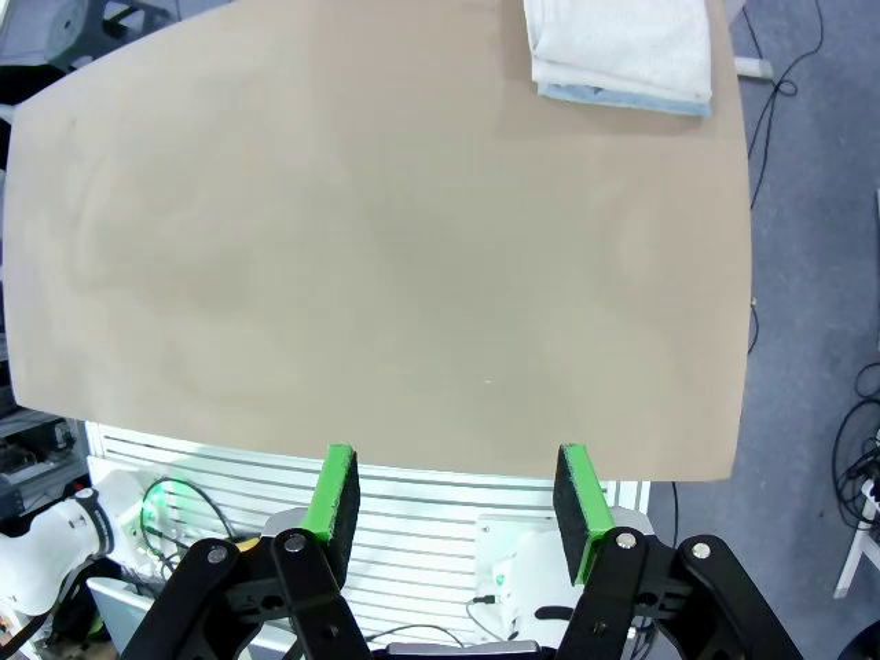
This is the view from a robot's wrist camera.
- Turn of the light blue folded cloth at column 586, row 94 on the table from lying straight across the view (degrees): 5 degrees
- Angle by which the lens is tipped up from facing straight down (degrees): 14 degrees
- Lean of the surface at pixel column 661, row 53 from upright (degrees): 84 degrees
